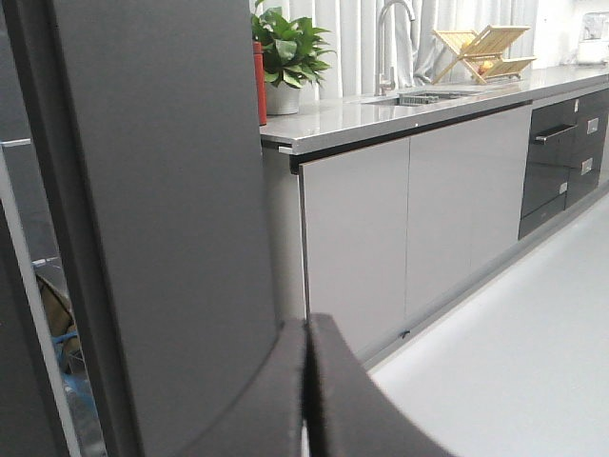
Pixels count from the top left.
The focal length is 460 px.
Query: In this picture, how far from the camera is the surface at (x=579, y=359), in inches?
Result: 64.0 in
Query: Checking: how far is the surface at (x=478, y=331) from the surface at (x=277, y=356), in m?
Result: 1.856 m
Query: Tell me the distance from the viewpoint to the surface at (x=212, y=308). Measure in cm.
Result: 84.6 cm
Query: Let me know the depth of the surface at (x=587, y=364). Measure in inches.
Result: 62.9 in
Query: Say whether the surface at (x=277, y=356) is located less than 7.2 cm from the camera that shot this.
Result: Nope
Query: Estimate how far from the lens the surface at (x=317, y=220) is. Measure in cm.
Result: 111.4 cm
